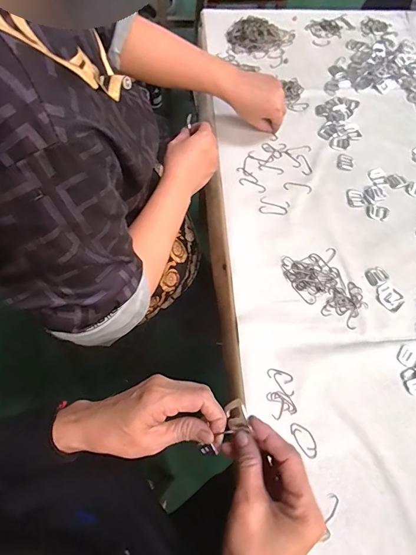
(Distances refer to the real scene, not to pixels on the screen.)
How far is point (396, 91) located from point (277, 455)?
74.6 centimetres

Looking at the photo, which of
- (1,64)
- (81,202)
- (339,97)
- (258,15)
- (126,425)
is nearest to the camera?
(1,64)

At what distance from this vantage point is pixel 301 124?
66.5 centimetres

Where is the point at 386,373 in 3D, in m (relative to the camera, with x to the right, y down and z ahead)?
(0.236, 0.128, 0.475)

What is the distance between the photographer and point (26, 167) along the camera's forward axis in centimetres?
22.0

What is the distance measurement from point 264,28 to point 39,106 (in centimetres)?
71.9

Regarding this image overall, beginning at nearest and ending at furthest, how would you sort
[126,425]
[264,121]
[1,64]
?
[1,64] < [126,425] < [264,121]

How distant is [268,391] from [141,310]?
19.6cm

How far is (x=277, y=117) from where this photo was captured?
58.2cm

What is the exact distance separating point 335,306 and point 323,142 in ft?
1.04

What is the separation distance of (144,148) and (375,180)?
0.43 meters

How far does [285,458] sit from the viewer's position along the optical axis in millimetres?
267

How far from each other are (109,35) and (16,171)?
1.351 ft

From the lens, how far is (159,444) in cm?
29.7

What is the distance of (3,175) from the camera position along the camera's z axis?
219mm

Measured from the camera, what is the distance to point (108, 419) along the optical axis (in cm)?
29.7

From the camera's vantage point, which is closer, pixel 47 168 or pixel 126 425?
pixel 47 168

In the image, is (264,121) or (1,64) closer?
(1,64)

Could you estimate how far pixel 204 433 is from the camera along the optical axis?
0.30 meters

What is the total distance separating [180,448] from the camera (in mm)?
1081

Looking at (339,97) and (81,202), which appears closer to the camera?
(81,202)

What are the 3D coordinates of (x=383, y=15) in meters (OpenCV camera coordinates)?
(0.407, -0.607, 0.830)

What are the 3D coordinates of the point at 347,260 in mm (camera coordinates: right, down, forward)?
(211, -25, 541)
